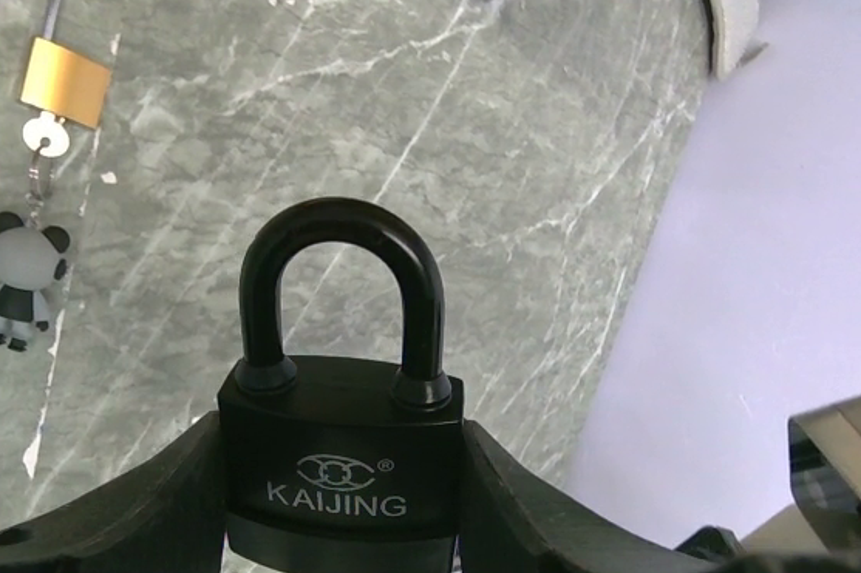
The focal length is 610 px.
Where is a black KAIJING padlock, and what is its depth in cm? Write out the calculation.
Position in the image: (342, 448)
Edges: (221, 390), (462, 390)
Span in the image = 462 - 221 = 241 px
Actual span ≈ 5.2 cm
Depth = focal length * actual span / span in the image = 610 * 5.2 / 241 = 13.2 cm
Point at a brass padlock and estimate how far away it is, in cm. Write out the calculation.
Position in the image: (64, 85)
Edges: (55, 114), (76, 53)
Span in the image = sqrt((76 - 55)^2 + (114 - 53)^2) = 65 px
Actual span ≈ 2.6 cm
Depth = focal length * actual span / span in the image = 610 * 2.6 / 65 = 24.4 cm
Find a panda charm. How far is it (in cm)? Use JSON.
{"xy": [23, 255], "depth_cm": 24.5}
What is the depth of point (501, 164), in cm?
46.1
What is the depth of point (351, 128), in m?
0.36
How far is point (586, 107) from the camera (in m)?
0.51
